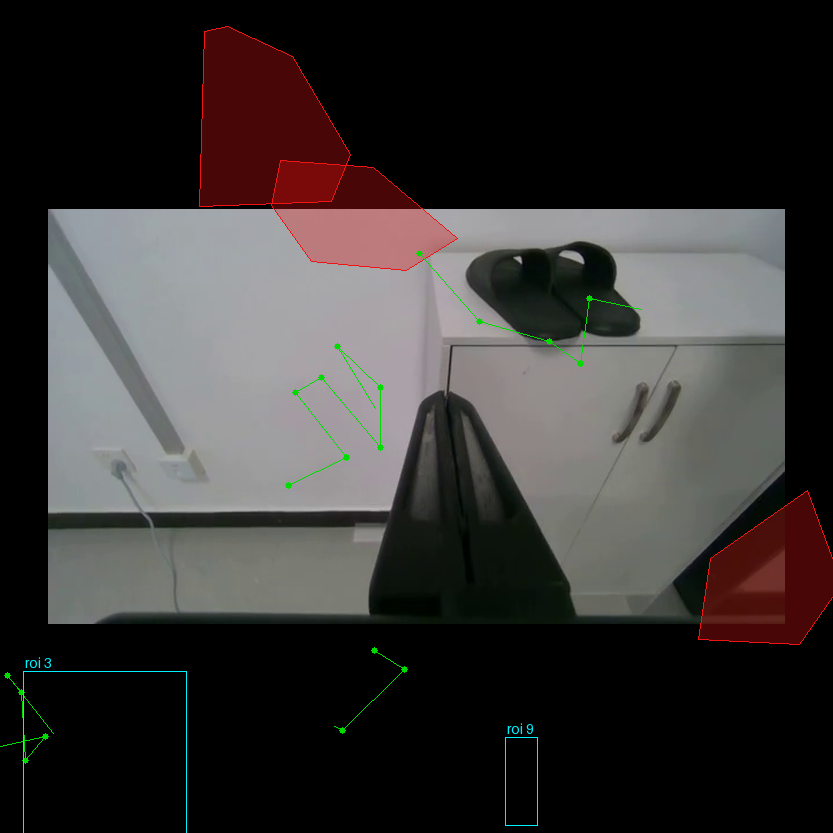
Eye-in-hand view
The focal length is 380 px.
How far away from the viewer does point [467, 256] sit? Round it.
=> 61 centimeters
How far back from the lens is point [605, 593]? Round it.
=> 89 centimeters
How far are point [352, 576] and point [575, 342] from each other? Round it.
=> 86 centimeters
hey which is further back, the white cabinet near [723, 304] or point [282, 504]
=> Point [282, 504]
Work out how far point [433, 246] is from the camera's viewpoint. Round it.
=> 63 centimeters
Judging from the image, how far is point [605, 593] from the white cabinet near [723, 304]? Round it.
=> 69 centimeters
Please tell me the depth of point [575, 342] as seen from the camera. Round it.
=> 41 centimeters
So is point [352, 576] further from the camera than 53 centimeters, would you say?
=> Yep
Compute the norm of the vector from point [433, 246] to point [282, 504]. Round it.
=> 78 centimeters
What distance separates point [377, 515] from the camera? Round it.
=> 108 centimeters
